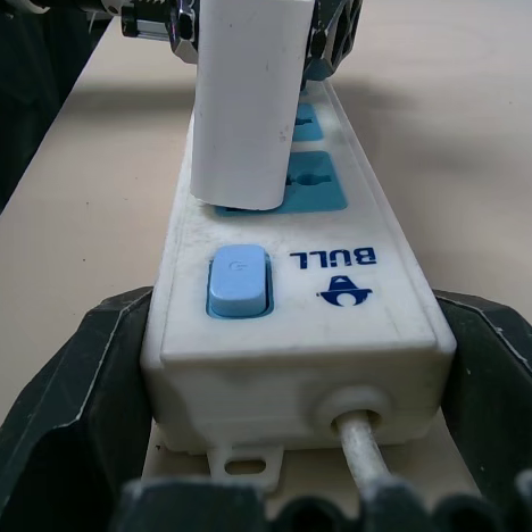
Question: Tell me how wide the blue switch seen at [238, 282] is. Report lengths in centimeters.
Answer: 1.0 cm

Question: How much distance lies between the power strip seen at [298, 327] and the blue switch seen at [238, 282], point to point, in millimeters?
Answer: 13 mm

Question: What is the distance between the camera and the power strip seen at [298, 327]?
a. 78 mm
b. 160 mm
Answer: a. 78 mm

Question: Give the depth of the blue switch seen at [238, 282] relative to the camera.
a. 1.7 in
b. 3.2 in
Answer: b. 3.2 in

